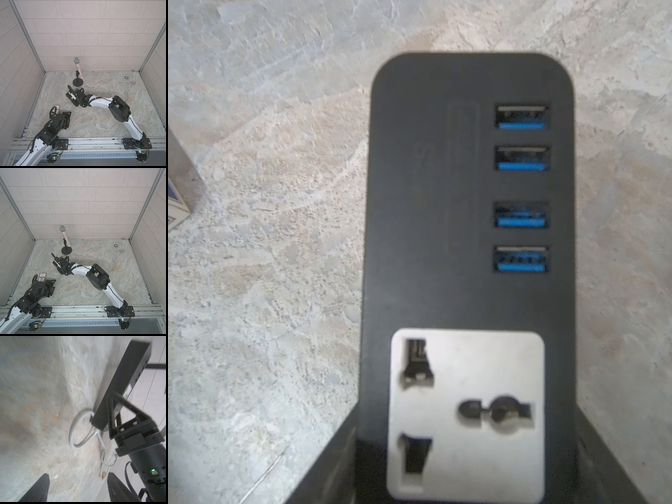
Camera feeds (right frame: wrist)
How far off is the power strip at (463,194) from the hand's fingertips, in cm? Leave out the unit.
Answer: 6.0
